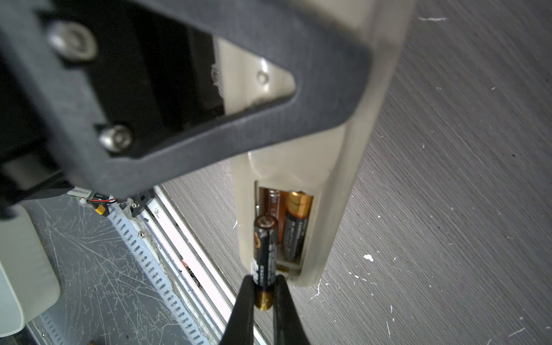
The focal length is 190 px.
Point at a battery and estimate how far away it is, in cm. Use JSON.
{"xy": [265, 225], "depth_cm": 7.6}
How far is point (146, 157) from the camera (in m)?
0.055
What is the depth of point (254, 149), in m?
0.053
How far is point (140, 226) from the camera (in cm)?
32.9
